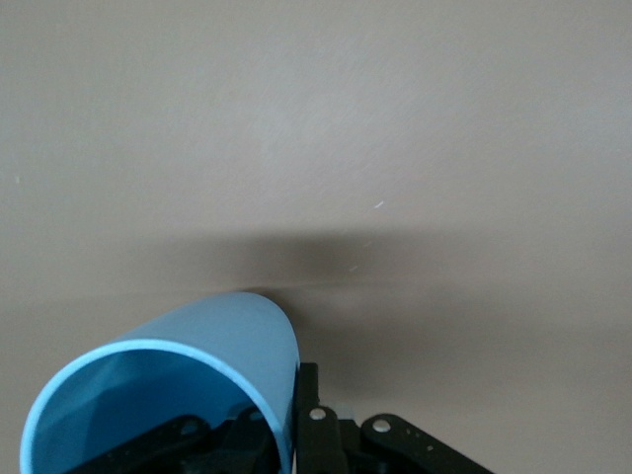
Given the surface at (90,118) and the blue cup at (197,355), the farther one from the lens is the surface at (90,118).
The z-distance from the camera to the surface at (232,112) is one hundred eighty-eight millimetres.
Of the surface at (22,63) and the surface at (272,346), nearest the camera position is the surface at (272,346).
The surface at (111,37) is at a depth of one hundred eighty-one millimetres.
